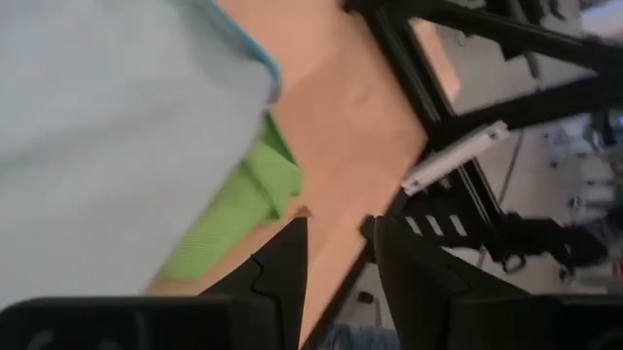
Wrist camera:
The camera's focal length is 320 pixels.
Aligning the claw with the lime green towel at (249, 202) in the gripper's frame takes 6.0 cm to the left and 4.5 cm down.
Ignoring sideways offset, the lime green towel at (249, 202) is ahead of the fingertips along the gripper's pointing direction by 12.5 cm.
